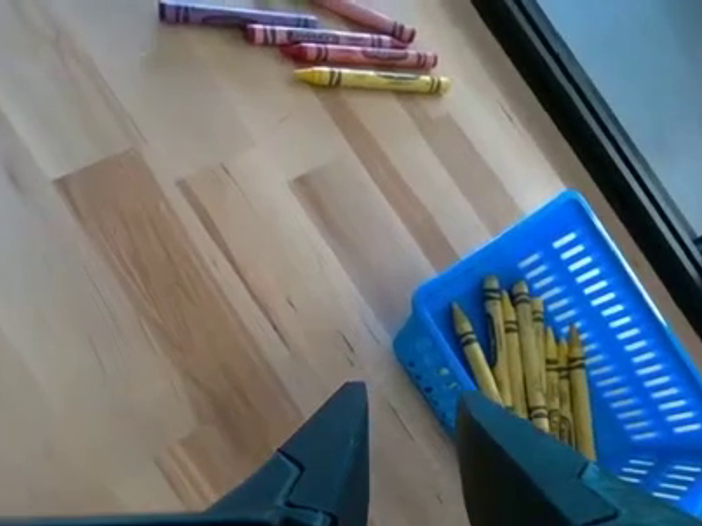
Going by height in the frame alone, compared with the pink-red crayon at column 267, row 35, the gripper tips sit lower.
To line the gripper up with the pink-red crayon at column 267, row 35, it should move 6.5 cm to the left and 8.8 cm up.
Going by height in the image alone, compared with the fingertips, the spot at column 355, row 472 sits lower.
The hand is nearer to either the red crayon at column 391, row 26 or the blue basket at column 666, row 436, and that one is the blue basket.
